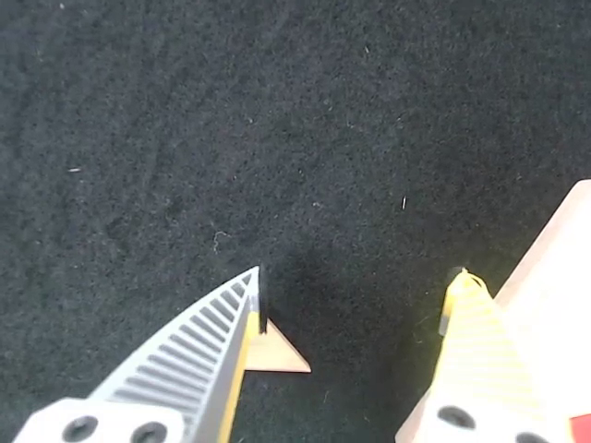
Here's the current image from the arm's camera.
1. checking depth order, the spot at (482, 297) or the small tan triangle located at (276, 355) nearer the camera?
It looks like the spot at (482, 297) is nearer.
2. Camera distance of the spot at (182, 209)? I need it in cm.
The camera is 14.3cm from the spot at (182, 209).
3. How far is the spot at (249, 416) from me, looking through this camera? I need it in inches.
Roughly 5.8in from the viewpoint.
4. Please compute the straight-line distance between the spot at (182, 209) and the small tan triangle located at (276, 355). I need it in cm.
They're about 6.0cm apart.
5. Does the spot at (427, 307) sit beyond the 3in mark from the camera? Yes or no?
yes
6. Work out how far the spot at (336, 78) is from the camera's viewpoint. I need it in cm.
14.6cm or so.
